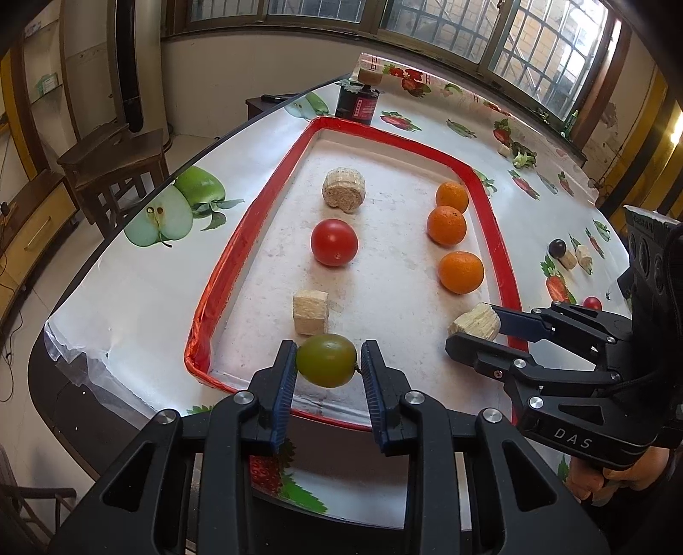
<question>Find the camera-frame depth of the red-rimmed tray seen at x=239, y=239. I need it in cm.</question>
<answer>15.1</answer>
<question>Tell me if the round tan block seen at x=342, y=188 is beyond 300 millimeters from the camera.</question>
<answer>No.</answer>
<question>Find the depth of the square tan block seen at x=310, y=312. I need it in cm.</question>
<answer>13.6</answer>
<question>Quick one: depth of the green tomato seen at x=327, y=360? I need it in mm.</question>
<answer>110</answer>
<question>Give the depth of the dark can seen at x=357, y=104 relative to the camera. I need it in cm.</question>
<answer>31.2</answer>
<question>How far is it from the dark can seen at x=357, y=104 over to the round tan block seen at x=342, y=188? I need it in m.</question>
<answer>0.215</answer>
